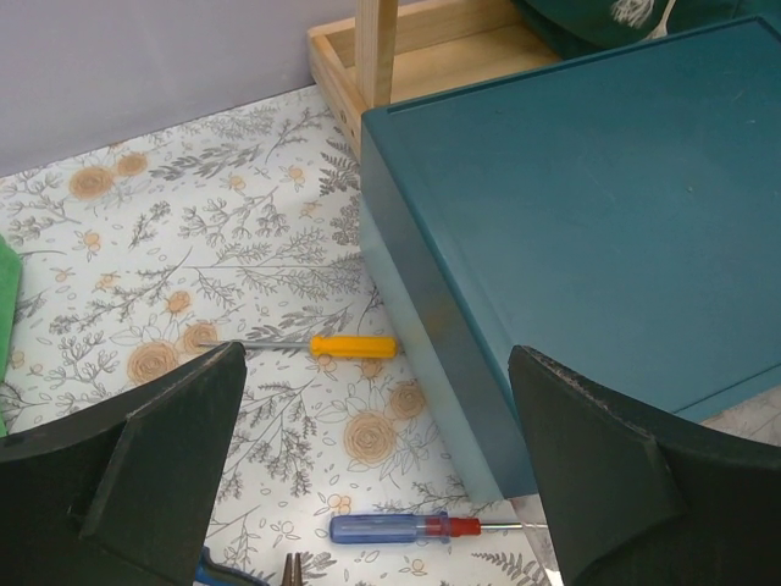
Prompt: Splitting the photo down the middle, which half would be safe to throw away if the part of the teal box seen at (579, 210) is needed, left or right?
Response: left

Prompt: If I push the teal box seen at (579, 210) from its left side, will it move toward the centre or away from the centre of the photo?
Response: away from the centre

